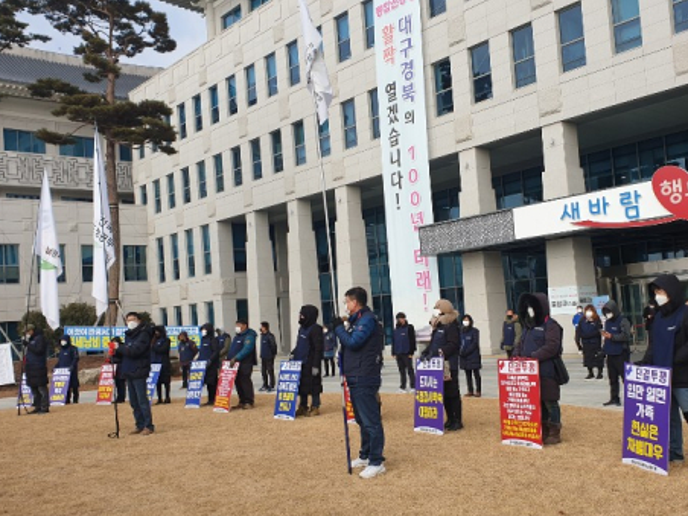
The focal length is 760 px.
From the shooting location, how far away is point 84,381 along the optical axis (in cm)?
2815

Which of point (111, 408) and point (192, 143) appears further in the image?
point (192, 143)

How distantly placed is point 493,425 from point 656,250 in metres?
18.3

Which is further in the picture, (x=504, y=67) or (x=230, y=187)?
(x=230, y=187)

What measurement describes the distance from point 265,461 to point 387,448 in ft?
5.26

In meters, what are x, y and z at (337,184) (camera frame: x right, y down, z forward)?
(-0.31, -3.41, 35.58)

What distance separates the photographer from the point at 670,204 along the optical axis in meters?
21.9

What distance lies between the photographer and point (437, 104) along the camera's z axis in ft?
100.0

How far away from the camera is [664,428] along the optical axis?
7345 millimetres

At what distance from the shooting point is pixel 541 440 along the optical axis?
9.21 metres

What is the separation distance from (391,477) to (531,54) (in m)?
21.9

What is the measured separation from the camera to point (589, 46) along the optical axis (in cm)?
2473

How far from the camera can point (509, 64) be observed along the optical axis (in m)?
27.5

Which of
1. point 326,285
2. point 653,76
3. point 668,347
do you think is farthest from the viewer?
point 326,285

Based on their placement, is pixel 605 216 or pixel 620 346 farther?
pixel 605 216

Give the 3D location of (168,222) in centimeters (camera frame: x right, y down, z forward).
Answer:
(-1152, -229, 5047)

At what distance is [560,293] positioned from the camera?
26035 mm

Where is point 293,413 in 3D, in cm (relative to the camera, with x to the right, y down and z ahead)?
(-92, 283, 1387)

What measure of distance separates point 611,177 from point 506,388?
22.2 m

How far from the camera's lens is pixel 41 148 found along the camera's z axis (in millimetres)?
55729

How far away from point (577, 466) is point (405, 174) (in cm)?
2260

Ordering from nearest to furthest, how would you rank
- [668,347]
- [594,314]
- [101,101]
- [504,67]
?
[668,347], [594,314], [504,67], [101,101]

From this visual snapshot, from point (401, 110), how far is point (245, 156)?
46.4 ft
